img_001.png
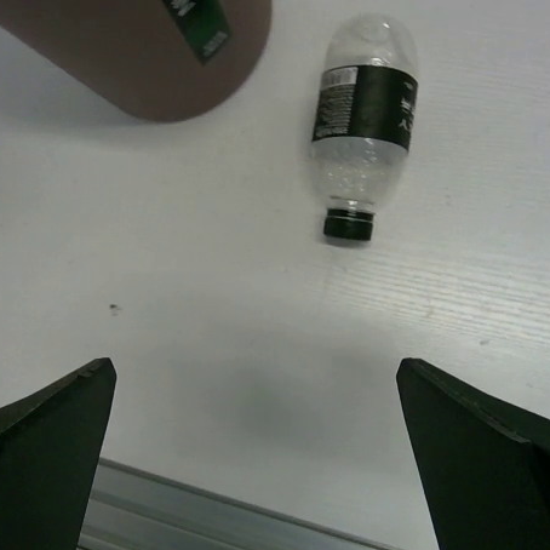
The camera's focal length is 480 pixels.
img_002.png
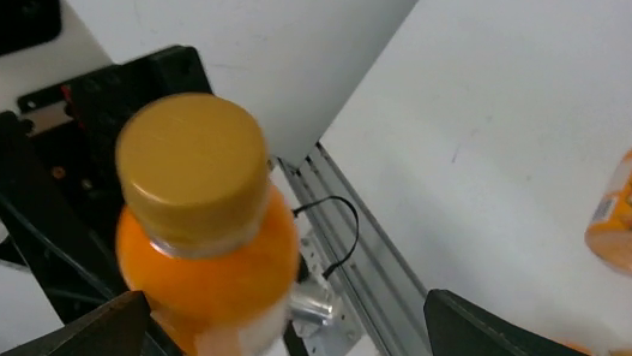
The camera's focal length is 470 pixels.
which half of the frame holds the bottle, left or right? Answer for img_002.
left
